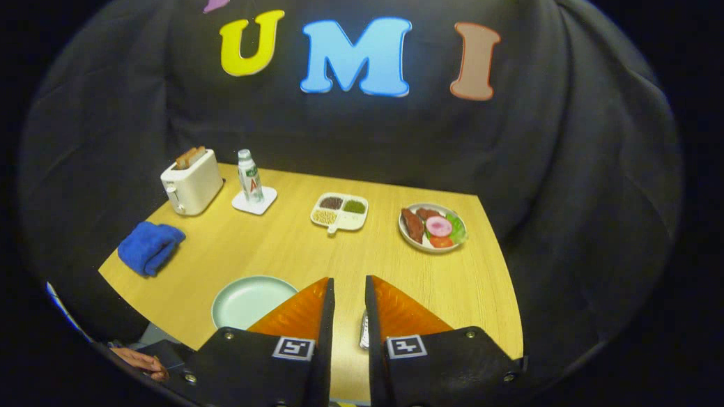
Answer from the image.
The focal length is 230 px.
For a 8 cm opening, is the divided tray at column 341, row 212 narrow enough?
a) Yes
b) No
b)

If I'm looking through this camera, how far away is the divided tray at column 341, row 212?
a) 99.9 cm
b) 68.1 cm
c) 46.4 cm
b)

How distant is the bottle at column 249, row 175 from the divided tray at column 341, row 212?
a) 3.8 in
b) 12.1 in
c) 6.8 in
b)

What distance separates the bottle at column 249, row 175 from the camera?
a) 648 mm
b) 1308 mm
a)

